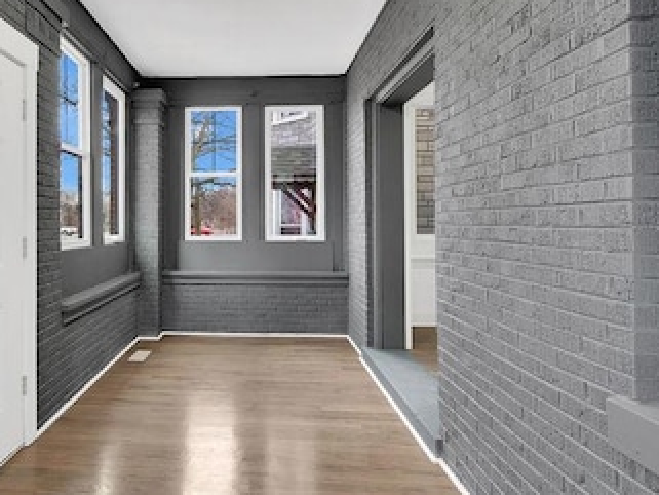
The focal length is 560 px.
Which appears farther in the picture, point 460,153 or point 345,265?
point 345,265

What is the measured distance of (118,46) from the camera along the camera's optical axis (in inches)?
173

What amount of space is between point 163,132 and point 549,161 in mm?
4363

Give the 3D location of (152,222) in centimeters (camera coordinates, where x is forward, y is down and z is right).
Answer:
(527, -24, -175)

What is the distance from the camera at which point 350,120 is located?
5.46 meters

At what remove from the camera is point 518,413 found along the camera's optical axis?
209 centimetres

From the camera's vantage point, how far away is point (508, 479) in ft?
7.16

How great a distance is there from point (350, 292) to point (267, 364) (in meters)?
1.38

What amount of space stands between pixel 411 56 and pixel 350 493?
7.88 ft

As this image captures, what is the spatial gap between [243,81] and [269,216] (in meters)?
1.42

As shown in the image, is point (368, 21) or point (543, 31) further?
point (368, 21)

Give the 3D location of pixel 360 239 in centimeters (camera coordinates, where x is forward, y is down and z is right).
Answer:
(515, -9, 23)

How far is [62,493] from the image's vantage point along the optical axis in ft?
7.53

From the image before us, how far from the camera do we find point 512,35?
6.67 feet

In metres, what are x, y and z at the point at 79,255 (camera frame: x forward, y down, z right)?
(3.79, 0.06, -1.82)

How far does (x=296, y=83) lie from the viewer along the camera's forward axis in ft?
18.6

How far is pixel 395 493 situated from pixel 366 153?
2.93 metres

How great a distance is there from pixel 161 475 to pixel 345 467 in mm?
870

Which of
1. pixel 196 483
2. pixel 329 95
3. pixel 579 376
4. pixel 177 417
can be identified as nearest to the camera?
pixel 579 376

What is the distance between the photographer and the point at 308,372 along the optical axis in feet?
14.5

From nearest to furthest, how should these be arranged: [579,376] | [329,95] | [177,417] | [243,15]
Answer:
[579,376] < [177,417] < [243,15] < [329,95]

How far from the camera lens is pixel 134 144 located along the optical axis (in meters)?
5.17
